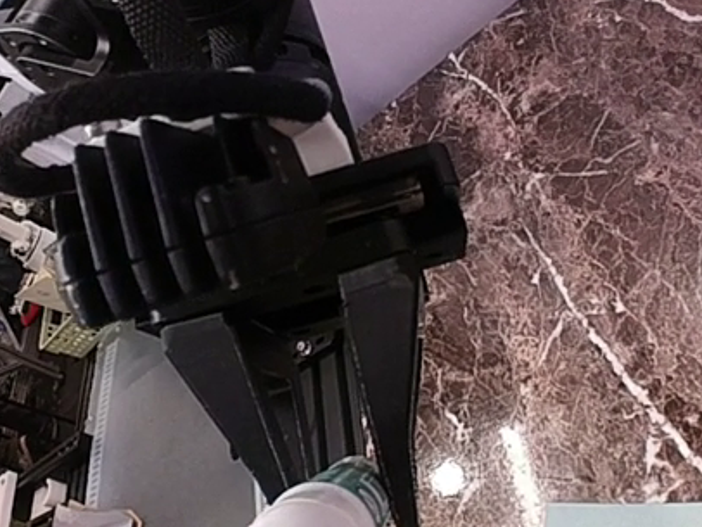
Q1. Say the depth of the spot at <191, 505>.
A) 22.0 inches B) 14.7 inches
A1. A

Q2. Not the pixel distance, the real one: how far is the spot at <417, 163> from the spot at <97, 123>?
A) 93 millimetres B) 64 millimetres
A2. A

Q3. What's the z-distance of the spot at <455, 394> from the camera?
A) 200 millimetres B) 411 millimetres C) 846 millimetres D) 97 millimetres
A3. B

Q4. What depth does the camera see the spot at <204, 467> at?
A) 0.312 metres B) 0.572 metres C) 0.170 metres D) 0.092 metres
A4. B

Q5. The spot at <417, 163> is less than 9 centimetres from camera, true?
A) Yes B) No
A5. B

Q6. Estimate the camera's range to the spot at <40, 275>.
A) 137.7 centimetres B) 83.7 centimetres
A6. B

